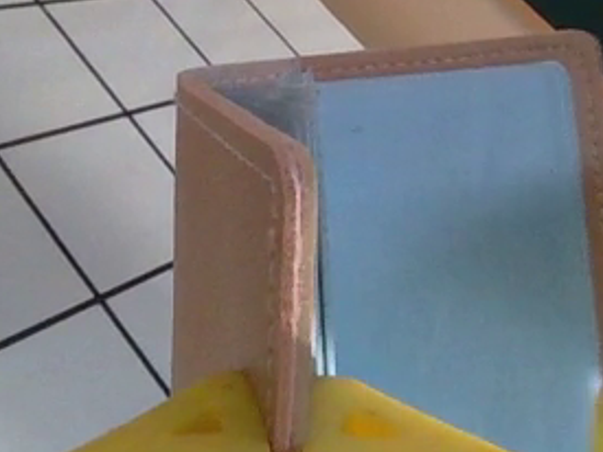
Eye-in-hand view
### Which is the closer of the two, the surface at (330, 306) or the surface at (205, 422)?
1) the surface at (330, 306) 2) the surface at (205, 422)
2

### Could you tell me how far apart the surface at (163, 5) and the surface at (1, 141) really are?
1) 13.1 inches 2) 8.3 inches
2

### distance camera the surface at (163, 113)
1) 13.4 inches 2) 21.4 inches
2

